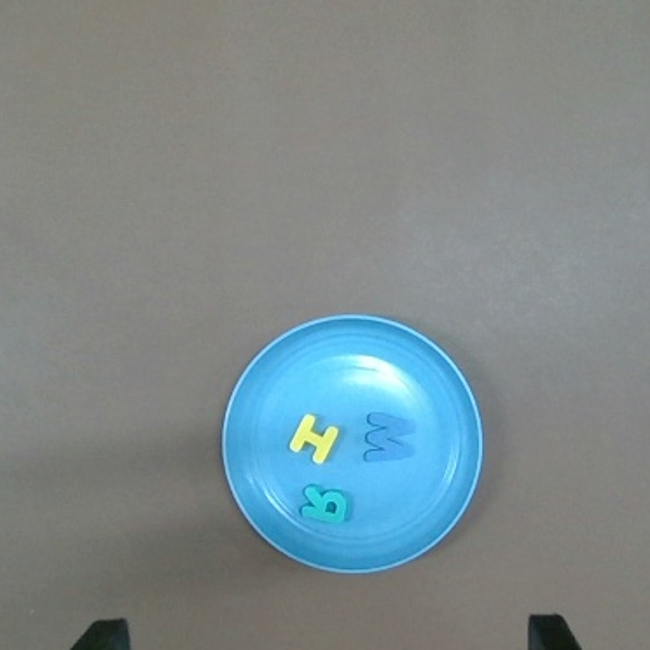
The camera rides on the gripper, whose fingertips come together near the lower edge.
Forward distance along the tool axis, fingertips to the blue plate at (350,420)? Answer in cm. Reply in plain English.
About 36.6 cm.
